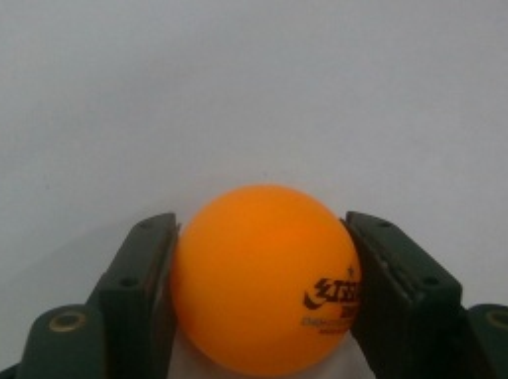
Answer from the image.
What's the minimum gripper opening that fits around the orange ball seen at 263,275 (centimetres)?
The orange ball seen at 263,275: about 3.5 cm.
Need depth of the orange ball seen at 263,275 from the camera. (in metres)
Depth: 0.068 m.
